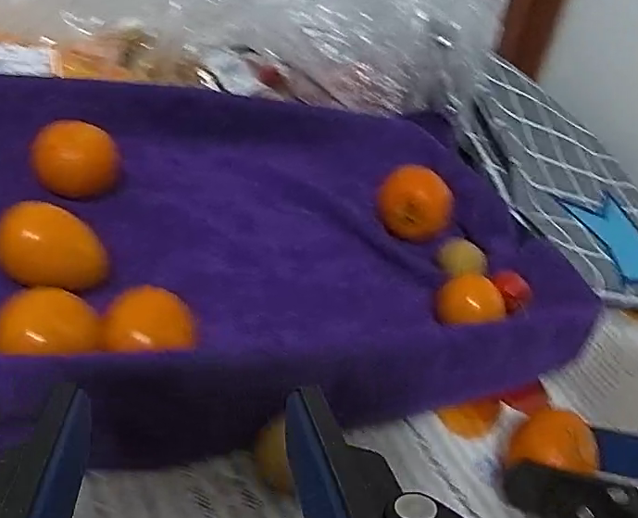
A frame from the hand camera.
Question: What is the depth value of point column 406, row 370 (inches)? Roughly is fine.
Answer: 8 inches

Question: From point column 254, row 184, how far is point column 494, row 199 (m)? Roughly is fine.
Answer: 0.16 metres

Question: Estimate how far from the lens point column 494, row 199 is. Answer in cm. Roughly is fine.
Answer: 36 centimetres

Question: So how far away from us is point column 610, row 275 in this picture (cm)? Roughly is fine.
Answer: 37 centimetres

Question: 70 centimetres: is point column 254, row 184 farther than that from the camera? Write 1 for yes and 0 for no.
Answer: 0

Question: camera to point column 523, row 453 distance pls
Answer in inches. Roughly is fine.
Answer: 8 inches

